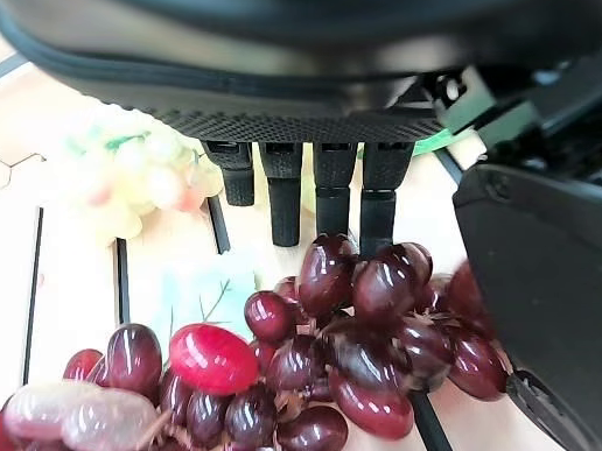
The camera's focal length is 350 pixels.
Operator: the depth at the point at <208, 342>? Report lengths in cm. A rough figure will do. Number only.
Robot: 12
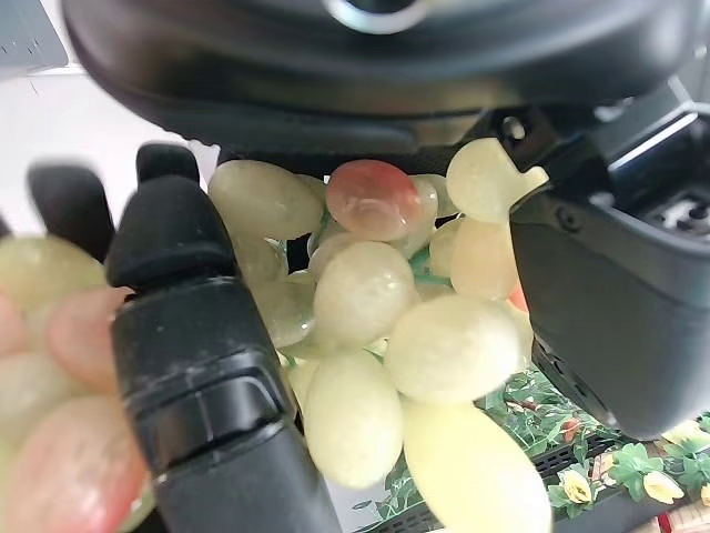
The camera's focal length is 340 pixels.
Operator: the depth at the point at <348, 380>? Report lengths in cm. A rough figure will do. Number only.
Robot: 7
